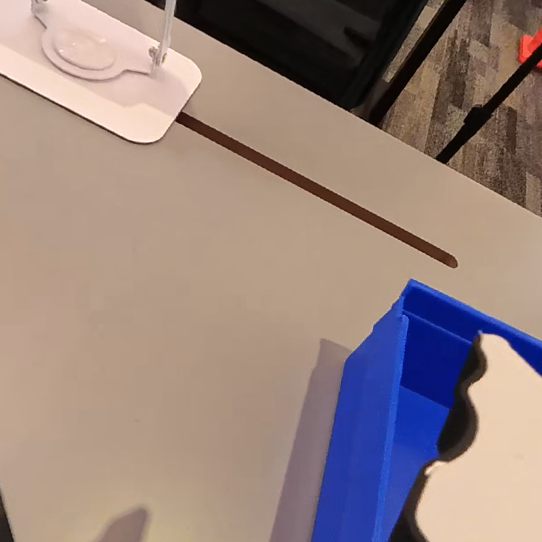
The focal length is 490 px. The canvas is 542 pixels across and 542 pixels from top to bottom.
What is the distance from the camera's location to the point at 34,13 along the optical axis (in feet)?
1.722

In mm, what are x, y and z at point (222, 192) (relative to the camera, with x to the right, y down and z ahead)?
(-52, -72, 494)

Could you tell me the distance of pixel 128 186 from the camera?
449 millimetres

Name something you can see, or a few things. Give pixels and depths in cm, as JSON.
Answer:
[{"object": "stand", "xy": [76, 64], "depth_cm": 50.2}, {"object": "blue bin", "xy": [379, 487], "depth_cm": 25.9}, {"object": "table", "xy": [63, 265], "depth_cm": 37.2}]

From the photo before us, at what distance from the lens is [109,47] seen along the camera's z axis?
1.761 feet

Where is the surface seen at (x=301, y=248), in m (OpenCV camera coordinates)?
(0.025, -0.018, 0.493)

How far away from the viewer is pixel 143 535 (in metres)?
0.280

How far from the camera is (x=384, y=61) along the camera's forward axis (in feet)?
4.261

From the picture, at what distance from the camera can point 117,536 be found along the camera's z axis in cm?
27.3

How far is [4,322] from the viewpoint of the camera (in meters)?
0.324

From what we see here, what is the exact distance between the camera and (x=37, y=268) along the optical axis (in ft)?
1.184
